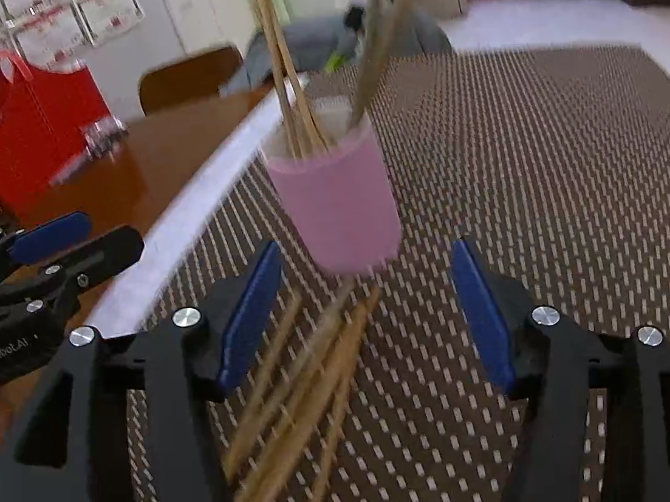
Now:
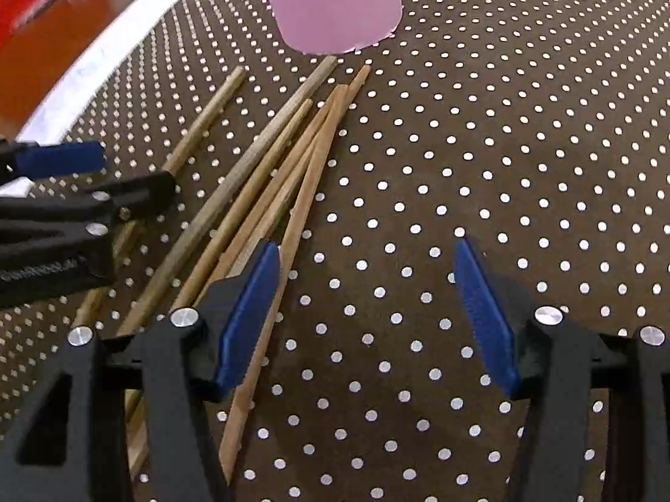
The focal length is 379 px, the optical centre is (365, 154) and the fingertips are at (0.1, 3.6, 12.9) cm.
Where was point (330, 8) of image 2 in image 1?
[346, 237]
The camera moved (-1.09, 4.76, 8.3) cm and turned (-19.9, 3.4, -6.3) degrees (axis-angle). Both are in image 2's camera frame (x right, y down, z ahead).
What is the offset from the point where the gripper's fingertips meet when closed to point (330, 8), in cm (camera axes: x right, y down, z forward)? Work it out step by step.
Match in image 1: (346, 237)
Lens distortion: too large to triangulate
Estimated depth ≈ 18.2 cm
Right of the camera ≈ -1.8 cm
Down from the camera ≈ -7.4 cm
Offset = (right, down, depth) - fingertips = (-1.8, -7.4, 18.2) - (0.1, 3.6, 12.9) = (-1.9, -11.0, 5.3) cm
If I closed now, would that point be between the fingertips? no
